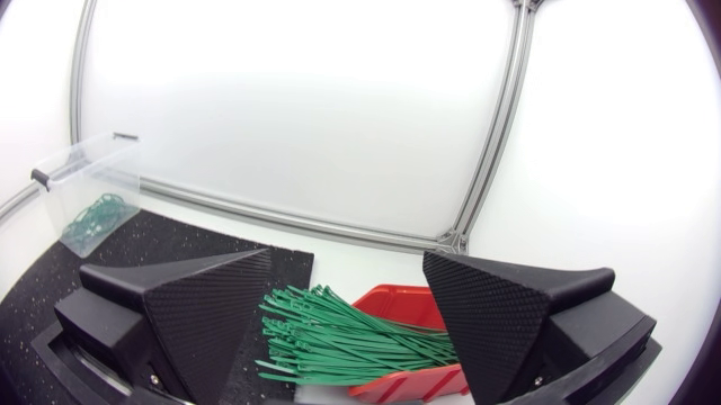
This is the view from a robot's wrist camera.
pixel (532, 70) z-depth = 0.428 meters
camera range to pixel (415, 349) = 0.313 meters
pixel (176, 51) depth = 0.467 meters
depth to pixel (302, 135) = 0.570 meters
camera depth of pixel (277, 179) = 0.612 meters
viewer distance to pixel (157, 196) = 0.576 meters
